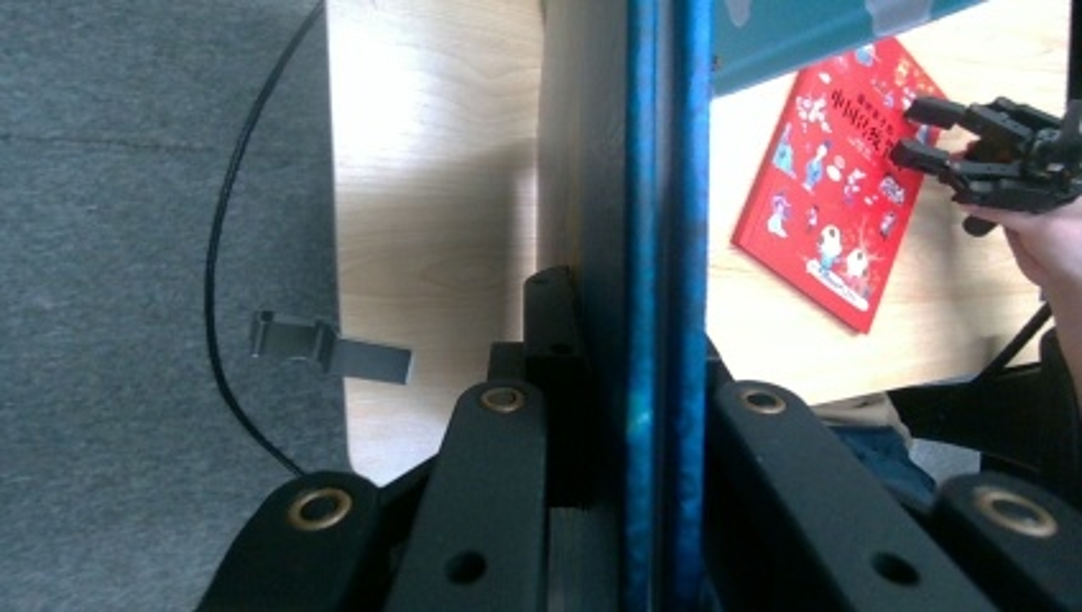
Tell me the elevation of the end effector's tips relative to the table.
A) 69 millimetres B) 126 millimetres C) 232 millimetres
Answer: C
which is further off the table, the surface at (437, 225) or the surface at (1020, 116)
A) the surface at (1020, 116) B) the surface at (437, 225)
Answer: A
